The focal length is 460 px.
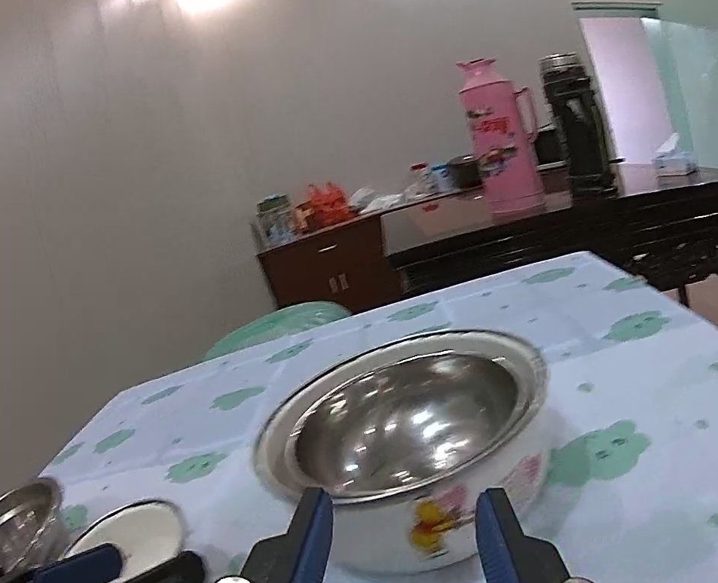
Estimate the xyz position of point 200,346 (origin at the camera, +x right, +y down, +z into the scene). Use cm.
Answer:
(-60.6, 18.9, 168.8)

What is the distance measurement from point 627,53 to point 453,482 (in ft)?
12.247

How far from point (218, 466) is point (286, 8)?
10.600 ft

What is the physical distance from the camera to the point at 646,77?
2.756 meters

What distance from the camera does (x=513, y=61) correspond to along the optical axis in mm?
2759

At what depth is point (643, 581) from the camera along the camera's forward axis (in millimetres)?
134

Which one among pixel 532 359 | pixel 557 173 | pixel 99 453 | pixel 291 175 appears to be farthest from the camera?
pixel 291 175

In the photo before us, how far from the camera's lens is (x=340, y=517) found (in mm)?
171

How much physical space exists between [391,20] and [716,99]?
2277 mm

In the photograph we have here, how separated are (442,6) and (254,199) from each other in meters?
1.842

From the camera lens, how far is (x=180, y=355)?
4.988 ft

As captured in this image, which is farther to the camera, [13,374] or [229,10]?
[229,10]

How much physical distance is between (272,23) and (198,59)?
1.855 ft

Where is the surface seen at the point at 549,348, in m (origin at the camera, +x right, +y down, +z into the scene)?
(0.158, 0.044, 0.361)

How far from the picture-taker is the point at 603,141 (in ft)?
2.787

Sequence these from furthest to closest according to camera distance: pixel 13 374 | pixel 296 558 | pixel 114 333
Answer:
pixel 114 333 > pixel 13 374 > pixel 296 558

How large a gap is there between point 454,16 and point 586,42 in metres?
0.944

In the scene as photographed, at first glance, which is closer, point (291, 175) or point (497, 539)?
point (497, 539)

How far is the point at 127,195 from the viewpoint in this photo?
1.470m

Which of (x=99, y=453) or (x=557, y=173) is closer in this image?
(x=99, y=453)

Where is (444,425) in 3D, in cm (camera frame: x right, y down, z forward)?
(4.7, 7.3, 24.2)

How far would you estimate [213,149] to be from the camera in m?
2.505

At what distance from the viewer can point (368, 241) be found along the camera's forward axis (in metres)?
2.729
